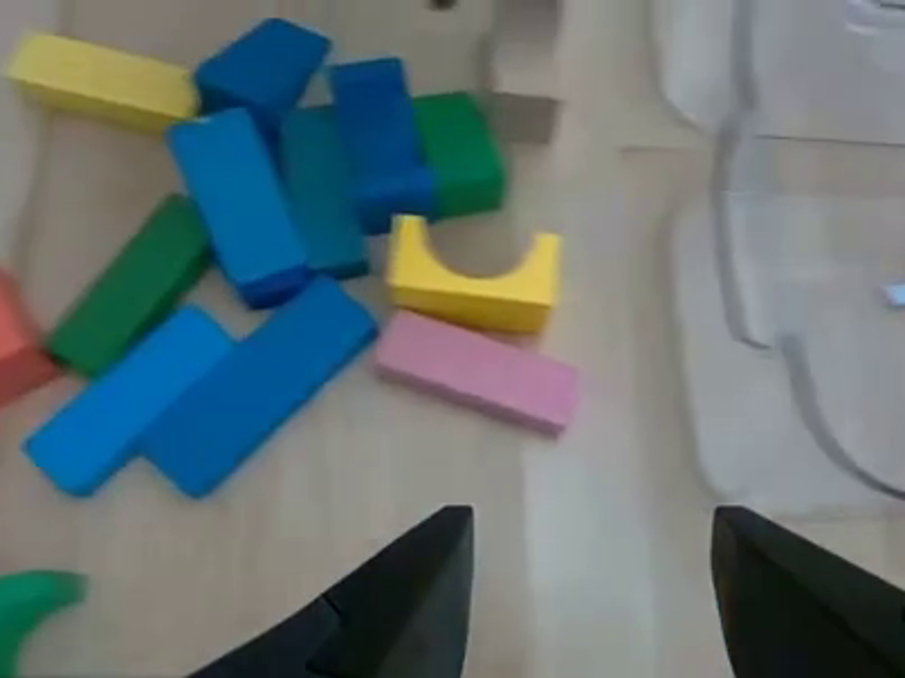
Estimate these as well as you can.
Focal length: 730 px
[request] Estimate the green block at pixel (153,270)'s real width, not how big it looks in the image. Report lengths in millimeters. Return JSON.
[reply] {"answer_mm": 26}
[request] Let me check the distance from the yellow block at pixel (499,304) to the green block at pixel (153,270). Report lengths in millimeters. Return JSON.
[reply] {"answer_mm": 129}
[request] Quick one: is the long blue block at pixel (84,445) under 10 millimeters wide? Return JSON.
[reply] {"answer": false}
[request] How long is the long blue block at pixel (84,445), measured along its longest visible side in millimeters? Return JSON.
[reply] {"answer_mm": 76}
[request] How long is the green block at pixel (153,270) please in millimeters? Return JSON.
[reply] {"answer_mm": 70}
